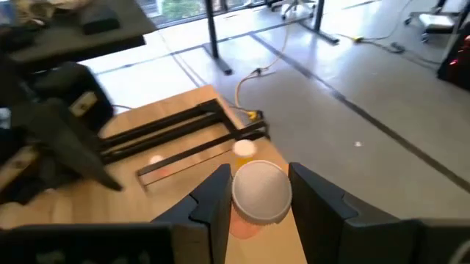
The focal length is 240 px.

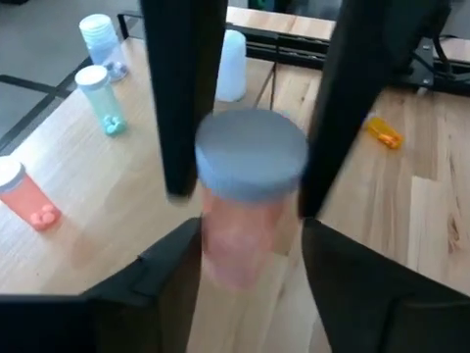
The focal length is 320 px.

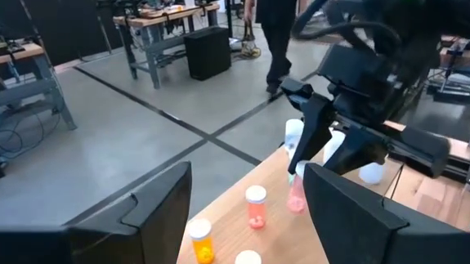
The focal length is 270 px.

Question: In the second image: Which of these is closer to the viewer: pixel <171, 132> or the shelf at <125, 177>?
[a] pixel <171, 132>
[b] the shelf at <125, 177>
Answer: [a] pixel <171, 132>

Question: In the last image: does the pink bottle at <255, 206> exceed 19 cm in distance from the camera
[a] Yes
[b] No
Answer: [a] Yes

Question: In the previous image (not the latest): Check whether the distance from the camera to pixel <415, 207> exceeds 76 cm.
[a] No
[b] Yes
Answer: [a] No

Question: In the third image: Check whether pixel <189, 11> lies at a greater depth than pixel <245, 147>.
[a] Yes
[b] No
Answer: [a] Yes

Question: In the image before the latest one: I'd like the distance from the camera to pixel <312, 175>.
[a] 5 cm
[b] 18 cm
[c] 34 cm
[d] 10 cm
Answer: [d] 10 cm

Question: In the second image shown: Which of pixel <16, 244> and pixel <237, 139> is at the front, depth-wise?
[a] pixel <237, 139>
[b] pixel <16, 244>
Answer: [a] pixel <237, 139>

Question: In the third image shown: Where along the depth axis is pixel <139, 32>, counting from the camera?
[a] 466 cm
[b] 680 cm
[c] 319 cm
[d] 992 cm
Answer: [c] 319 cm

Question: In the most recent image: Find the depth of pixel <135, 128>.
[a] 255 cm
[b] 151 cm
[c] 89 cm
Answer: [a] 255 cm

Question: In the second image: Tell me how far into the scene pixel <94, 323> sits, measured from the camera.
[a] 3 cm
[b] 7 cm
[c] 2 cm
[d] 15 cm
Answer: [a] 3 cm

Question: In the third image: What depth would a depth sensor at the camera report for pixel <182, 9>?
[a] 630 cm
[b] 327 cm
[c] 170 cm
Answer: [b] 327 cm

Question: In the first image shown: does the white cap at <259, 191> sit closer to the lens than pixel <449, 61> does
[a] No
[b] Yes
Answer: [b] Yes

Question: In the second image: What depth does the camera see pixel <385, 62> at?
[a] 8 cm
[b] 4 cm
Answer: [a] 8 cm

